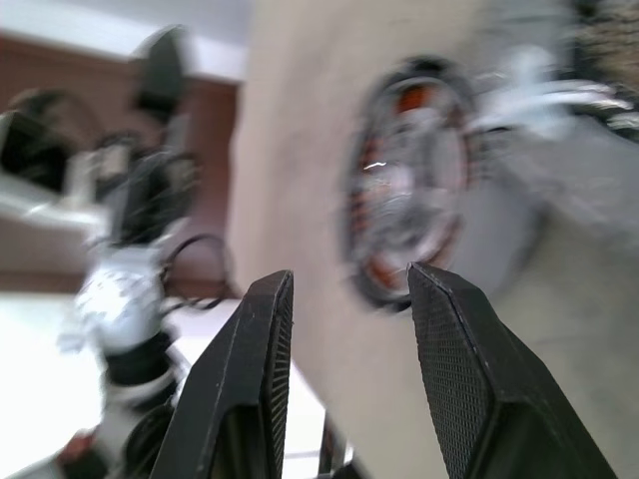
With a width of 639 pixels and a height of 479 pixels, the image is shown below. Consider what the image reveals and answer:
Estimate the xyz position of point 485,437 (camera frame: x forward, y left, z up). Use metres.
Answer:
(0.061, -0.027, -0.031)

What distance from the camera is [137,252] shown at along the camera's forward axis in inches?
10.90

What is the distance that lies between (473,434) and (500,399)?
0.011m

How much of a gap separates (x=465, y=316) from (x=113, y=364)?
0.981ft

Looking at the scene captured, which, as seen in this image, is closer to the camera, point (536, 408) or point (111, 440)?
point (536, 408)

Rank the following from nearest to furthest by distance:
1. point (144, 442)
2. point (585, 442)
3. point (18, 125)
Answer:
point (585, 442), point (18, 125), point (144, 442)

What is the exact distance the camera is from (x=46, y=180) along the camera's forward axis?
222mm

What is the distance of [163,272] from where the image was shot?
1.011 feet

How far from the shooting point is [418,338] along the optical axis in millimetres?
98

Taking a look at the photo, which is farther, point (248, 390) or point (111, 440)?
point (111, 440)

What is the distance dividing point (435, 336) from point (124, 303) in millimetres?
259

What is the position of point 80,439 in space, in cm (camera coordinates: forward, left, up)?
(31.4, 18.8, -16.1)

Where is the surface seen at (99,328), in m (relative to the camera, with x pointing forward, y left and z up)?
(0.281, 0.154, -0.064)

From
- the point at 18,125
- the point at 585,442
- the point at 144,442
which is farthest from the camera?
the point at 144,442

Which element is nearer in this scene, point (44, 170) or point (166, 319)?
point (44, 170)

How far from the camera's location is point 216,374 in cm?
6.3

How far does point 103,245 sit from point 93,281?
0.033 metres

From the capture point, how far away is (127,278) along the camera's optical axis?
0.281 meters

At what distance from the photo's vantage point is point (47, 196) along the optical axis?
222 millimetres

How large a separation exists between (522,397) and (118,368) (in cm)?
30.9

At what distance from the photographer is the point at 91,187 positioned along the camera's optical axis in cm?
23.3

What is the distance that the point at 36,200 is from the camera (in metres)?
0.219

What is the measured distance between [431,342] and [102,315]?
263 millimetres
